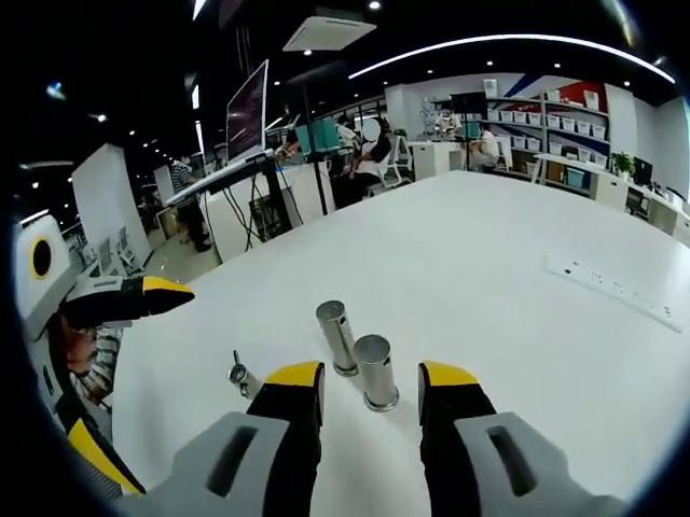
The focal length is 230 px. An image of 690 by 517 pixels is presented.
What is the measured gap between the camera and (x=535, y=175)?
6.454ft

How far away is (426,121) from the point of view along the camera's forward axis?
4.635m

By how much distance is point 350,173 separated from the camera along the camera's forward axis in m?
2.173

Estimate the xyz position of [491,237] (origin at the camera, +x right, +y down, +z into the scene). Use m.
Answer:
(0.213, -0.041, 0.322)

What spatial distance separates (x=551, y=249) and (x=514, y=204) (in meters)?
0.230

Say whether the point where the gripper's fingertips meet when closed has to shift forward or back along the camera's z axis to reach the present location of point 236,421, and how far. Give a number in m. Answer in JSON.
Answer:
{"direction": "back", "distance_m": 0.072}

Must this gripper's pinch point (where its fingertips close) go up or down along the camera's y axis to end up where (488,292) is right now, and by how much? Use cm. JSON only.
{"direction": "up", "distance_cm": 3.0}

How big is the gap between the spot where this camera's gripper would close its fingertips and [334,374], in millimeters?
57

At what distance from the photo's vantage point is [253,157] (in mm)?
404

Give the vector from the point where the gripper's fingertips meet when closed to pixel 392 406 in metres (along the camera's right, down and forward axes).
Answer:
(0.020, 0.039, 0.011)

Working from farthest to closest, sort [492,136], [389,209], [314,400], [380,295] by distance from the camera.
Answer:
[492,136] > [389,209] > [380,295] > [314,400]

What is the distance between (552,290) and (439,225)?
230mm

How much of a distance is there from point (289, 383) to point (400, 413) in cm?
9.2

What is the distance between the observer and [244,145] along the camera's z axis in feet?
1.618

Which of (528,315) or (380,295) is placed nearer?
(528,315)

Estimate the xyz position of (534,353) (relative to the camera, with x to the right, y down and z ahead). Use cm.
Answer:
(14.9, 7.7, 14.0)

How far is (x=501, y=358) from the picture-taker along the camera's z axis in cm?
14.8

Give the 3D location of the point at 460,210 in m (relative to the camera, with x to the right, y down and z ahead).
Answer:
(0.214, -0.110, 0.437)

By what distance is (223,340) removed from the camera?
8.36 inches

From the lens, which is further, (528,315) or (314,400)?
(528,315)

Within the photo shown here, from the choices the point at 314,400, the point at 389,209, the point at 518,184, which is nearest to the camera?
the point at 314,400

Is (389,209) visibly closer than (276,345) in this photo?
No

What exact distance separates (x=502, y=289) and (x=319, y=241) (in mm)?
300

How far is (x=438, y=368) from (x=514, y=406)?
0.316 feet

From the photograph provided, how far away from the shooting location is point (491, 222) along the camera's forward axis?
0.370 meters

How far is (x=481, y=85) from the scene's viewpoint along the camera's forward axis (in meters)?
3.260

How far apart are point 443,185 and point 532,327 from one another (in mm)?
565
